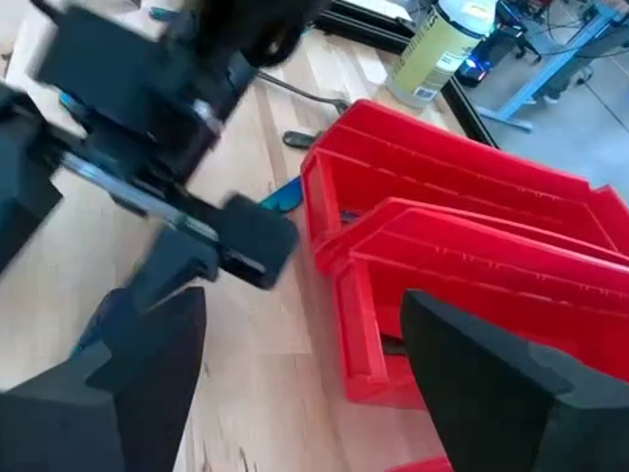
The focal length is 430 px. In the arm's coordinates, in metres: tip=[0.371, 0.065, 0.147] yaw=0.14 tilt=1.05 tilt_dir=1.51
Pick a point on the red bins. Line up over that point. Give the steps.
Red bins: pixel (478, 262)
Spot straight below the gripper: (186, 442)
Offset right in the picture ≈ 0.179 m
Offset up in the picture ≈ 0.114 m
Picture right, in the arm's axes = (cos(yaw), sin(yaw)) = (cos(0.14), sin(0.14)) = (0.990, 0.140)
Picture up, in the arm's axes = (-sin(yaw), cos(yaw)) = (-0.140, 0.990)
Move = offset right * picture right + offset up * picture up = 0.179 * (0.990, 0.140) + 0.114 * (-0.140, 0.990) = (0.161, 0.138) m
Target = tip + move = (0.371, 0.065) + (0.161, 0.138) = (0.532, 0.203) m
Distance to move = sqrt(0.161^2 + 0.138^2) = 0.212 m
Already lined up (within 0.02 m)? 0.212 >= 0.02, so no
